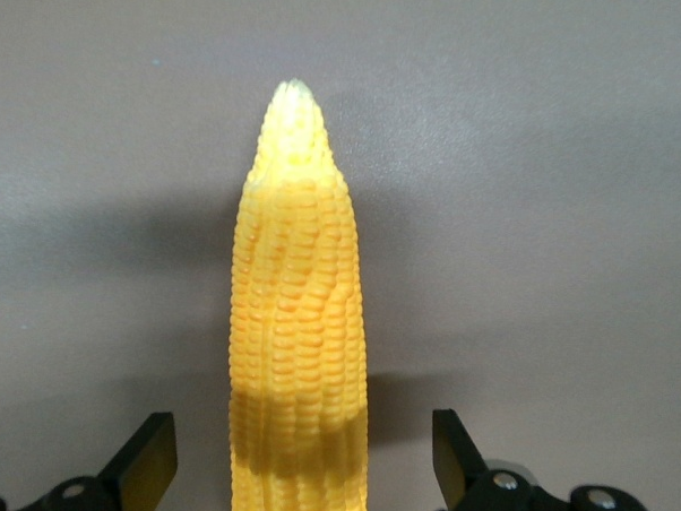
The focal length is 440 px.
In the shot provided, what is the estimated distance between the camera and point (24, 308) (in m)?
0.165

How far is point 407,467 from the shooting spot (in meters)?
0.187

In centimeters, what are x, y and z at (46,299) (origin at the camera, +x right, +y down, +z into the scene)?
(-11.3, 1.7, 16.5)

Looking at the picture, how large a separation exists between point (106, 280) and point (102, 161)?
4.5 cm

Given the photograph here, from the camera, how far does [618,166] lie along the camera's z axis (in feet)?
0.555

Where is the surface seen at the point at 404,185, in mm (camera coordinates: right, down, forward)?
(24, -26, 166)

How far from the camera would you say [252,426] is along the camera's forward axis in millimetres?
143

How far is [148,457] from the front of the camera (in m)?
0.126

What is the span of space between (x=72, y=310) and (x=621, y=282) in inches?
8.59

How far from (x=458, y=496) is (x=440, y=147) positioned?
0.379 feet

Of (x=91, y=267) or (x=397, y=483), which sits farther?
(x=397, y=483)

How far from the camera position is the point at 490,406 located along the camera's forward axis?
18.4 centimetres

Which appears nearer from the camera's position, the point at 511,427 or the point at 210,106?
the point at 210,106

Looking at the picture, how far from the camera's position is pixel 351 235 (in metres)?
0.144

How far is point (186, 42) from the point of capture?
0.153 metres

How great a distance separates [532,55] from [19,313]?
0.710ft

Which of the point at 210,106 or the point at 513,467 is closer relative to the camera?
the point at 210,106

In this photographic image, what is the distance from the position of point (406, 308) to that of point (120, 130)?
0.414 feet

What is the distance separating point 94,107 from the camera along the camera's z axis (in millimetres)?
155

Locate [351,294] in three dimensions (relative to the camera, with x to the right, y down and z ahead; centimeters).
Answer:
(0.3, 1.3, 14.3)

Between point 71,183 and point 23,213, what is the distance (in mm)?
22
